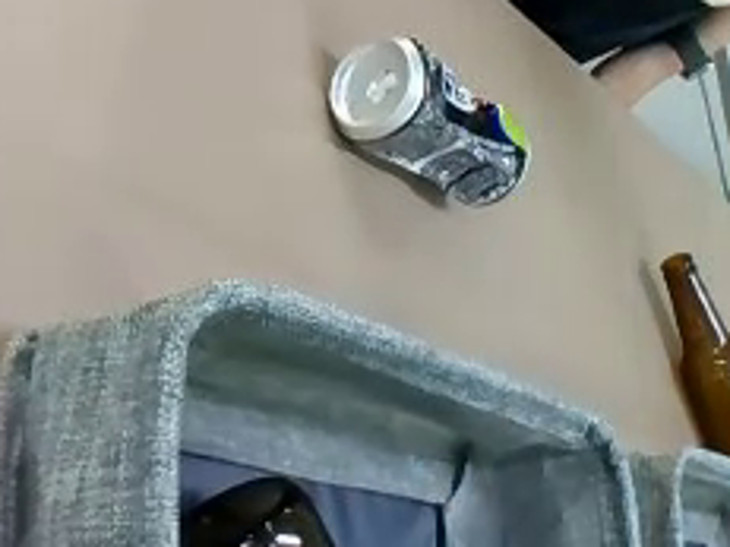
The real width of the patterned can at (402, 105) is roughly 4.9cm.
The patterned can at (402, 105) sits 50.2cm from the camera.
